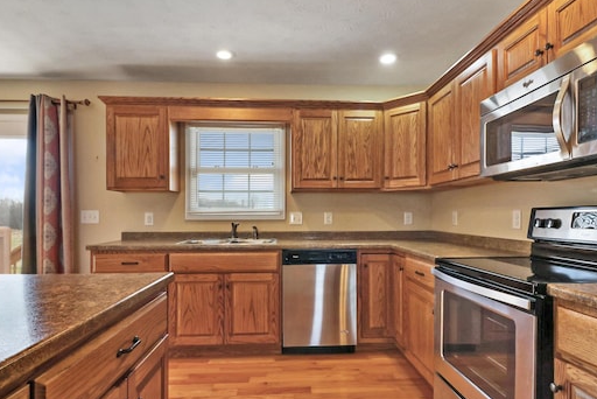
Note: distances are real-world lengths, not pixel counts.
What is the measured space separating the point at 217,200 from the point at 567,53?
2.79 meters

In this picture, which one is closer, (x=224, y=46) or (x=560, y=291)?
(x=560, y=291)

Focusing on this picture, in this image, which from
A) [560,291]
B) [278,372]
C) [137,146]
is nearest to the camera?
[560,291]

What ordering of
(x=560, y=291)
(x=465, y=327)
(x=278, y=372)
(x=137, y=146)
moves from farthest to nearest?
(x=137, y=146) → (x=278, y=372) → (x=465, y=327) → (x=560, y=291)

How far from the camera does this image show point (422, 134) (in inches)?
112

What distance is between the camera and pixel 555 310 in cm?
113

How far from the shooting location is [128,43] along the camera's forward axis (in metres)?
2.69

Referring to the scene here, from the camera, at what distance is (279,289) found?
2.77m

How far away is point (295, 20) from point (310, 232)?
6.05 feet

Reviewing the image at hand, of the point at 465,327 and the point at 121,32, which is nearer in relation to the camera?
the point at 465,327

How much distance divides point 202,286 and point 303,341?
92 centimetres

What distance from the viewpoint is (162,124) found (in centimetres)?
304

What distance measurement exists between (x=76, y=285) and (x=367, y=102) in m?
2.65

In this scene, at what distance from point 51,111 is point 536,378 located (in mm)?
3924

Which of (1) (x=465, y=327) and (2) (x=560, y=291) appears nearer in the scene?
(2) (x=560, y=291)

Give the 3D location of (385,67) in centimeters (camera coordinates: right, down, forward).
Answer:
(76, -115, 307)

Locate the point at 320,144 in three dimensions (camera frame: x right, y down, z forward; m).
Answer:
(0.19, -0.49, 3.10)

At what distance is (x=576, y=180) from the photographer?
5.99 feet

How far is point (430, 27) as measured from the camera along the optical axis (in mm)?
2454

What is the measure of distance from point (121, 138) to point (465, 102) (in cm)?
269

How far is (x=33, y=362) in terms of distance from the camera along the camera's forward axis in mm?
588

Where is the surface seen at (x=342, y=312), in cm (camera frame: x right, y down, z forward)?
(35, 91, 275)

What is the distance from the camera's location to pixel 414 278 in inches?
93.7
